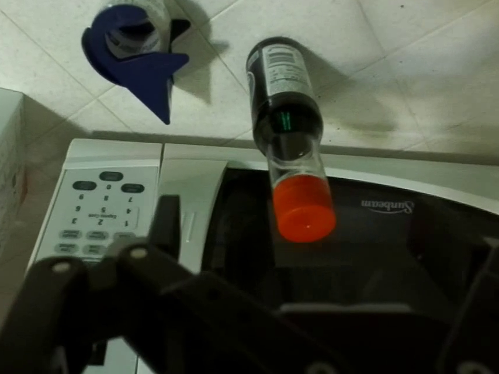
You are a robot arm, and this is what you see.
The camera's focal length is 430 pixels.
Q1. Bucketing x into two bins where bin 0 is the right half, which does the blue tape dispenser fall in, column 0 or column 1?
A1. column 1

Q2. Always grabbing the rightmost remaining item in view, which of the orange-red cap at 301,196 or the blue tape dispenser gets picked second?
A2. the blue tape dispenser

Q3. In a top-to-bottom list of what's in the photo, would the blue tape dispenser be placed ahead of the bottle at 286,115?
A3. yes

